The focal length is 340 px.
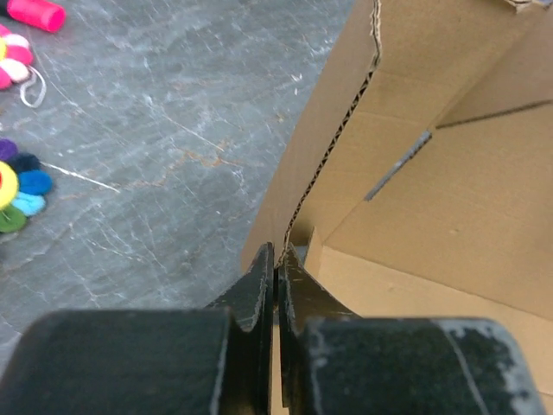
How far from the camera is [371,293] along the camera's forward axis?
0.265 metres

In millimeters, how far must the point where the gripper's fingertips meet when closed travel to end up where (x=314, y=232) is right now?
85

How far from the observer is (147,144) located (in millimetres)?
275

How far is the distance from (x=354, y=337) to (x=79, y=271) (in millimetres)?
243

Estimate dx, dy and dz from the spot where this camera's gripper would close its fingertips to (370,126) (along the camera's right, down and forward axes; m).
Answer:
(0.042, -0.056, 0.006)

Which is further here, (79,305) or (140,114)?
(140,114)

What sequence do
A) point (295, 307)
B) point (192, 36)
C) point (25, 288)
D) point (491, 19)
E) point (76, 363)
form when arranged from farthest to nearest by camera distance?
point (192, 36) → point (25, 288) → point (491, 19) → point (295, 307) → point (76, 363)

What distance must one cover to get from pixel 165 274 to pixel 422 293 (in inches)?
7.95

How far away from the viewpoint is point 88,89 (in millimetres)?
281

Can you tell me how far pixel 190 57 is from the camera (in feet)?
1.049

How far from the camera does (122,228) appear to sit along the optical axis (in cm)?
24.5

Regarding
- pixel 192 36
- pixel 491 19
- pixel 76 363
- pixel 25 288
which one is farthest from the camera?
pixel 192 36

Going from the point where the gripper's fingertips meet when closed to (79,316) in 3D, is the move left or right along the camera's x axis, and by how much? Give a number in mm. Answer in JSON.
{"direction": "left", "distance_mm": 19}

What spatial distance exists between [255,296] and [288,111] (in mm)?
259

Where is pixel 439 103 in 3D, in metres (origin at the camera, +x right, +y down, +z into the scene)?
(0.068, -0.045, 0.145)

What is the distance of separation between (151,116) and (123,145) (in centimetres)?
3.6

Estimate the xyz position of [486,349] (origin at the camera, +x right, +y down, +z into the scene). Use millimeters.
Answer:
(20, 14, 33)

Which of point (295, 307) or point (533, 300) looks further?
point (533, 300)

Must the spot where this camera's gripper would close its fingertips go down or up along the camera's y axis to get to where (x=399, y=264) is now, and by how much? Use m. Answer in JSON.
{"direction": "down", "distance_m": 0.026}

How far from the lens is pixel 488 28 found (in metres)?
0.118

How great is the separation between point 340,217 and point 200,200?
4.42 inches

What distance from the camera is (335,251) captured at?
260 mm

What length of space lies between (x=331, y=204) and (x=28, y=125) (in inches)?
9.36

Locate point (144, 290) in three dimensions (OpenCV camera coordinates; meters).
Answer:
(-0.094, 0.057, 0.232)

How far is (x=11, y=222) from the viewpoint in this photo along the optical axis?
0.221 metres

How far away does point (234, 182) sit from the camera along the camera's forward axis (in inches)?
11.03
